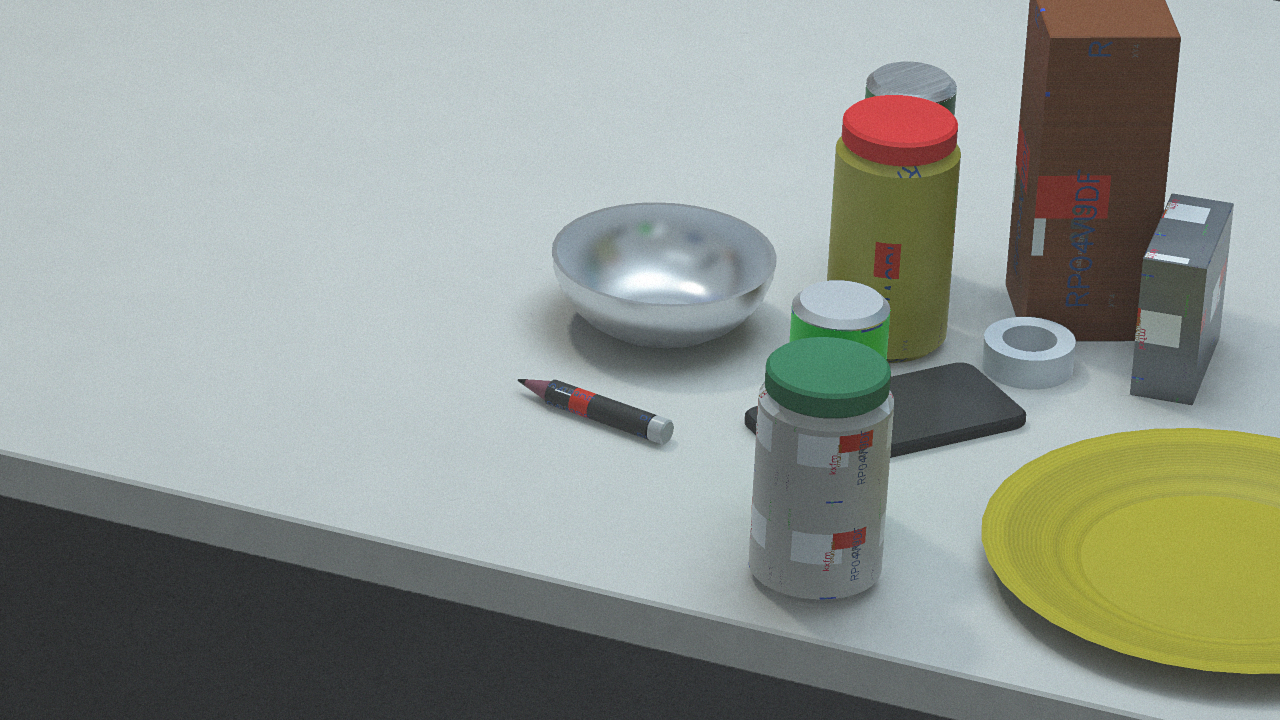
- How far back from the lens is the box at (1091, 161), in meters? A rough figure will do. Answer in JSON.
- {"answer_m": 3.1}
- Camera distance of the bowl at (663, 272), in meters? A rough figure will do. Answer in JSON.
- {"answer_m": 3.2}
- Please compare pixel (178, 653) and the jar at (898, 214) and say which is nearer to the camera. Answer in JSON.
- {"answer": "jar at (898, 214)"}
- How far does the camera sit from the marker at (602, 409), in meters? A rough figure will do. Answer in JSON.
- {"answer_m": 3.0}
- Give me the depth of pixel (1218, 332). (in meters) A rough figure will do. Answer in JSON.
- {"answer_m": 3.2}
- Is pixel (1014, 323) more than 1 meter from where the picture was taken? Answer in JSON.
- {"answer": true}
